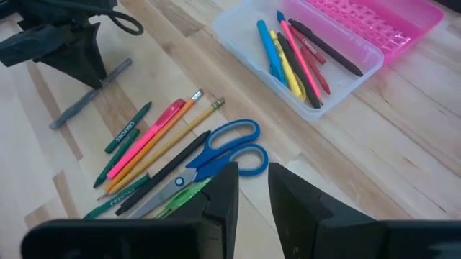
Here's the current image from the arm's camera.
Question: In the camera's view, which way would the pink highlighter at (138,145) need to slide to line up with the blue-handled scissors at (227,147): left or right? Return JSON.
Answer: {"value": "right"}

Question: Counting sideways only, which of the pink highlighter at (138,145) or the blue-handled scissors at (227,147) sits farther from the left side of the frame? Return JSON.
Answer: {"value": "the blue-handled scissors"}

